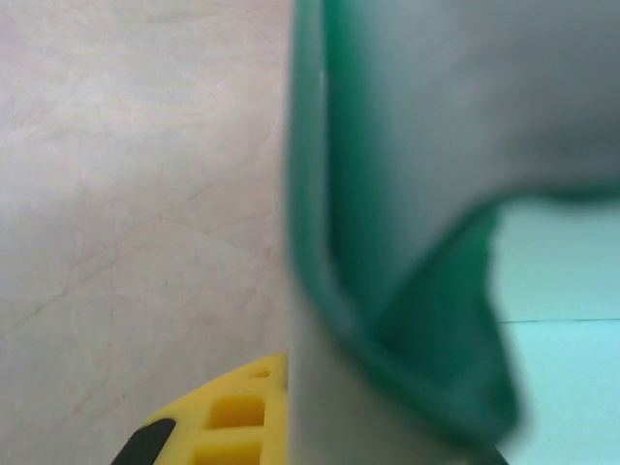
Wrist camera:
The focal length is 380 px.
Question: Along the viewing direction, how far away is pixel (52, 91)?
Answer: Depth: 0.162 m.

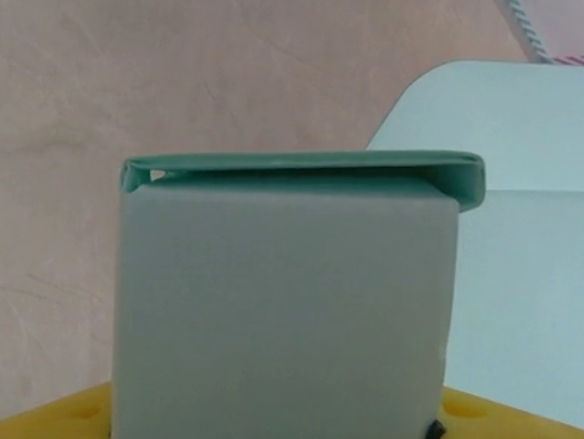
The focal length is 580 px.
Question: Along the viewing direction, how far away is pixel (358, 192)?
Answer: Depth: 0.066 m.

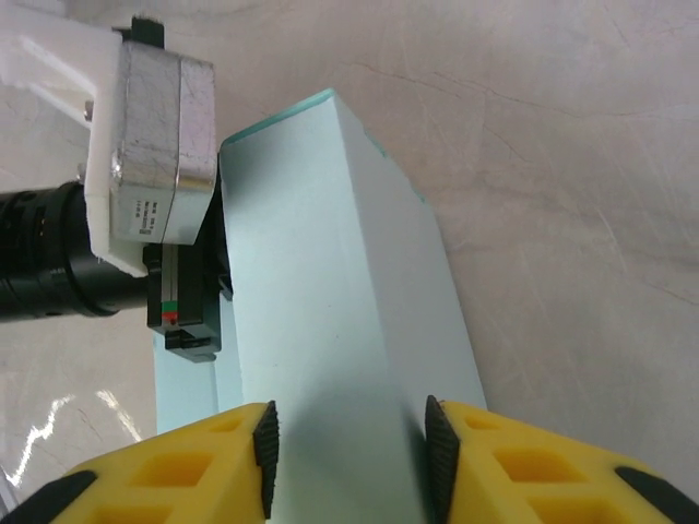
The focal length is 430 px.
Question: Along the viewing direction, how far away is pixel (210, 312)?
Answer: Depth: 0.155 m.

